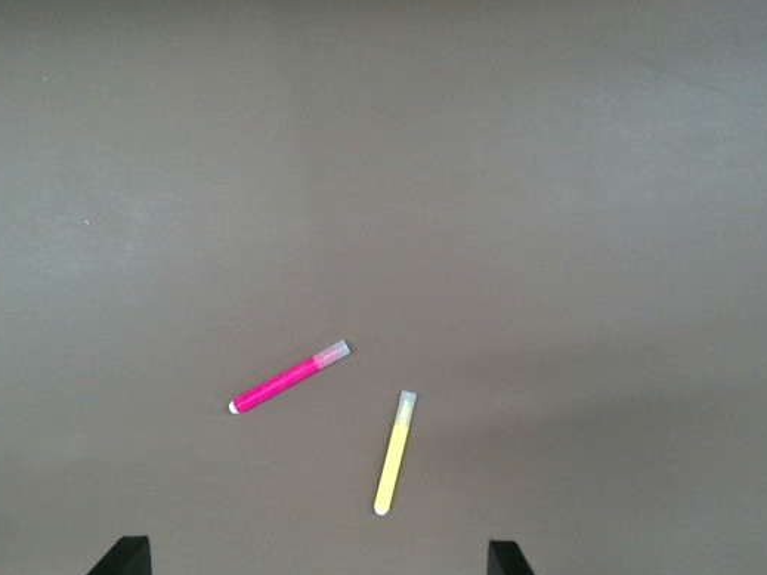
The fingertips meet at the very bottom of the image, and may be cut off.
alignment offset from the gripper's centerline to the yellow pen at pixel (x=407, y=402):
6.0 cm to the right / 4.8 cm down
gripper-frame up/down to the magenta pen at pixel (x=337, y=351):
0.6 cm up
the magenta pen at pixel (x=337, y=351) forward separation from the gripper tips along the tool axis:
41.6 cm
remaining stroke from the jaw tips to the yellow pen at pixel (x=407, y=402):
41.8 cm
